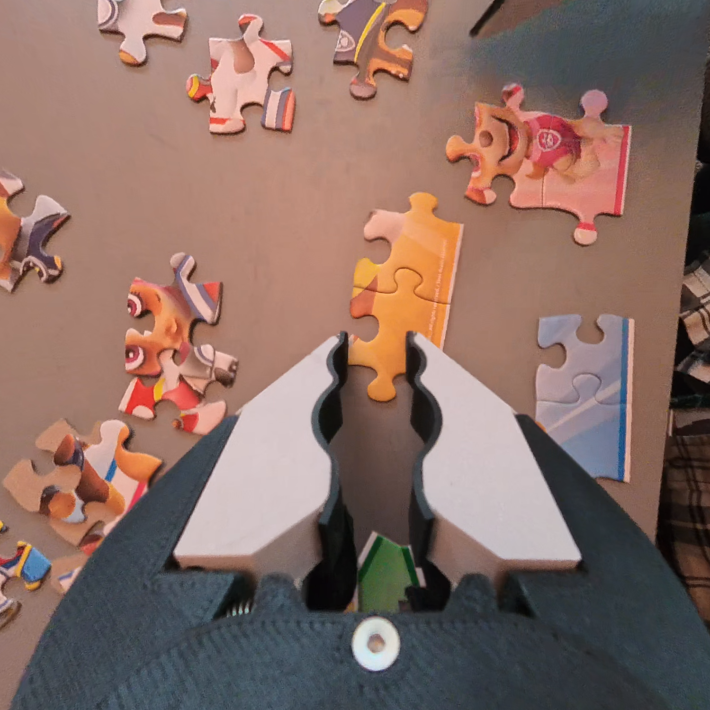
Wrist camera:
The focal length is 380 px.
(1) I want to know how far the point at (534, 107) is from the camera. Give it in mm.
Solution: 161 mm
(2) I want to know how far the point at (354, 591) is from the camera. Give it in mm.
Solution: 146 mm
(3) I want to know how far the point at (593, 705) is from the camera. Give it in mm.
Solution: 39 mm
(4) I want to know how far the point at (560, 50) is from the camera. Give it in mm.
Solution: 163 mm
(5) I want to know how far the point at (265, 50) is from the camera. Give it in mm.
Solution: 168 mm
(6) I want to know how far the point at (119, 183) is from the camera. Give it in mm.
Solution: 167 mm
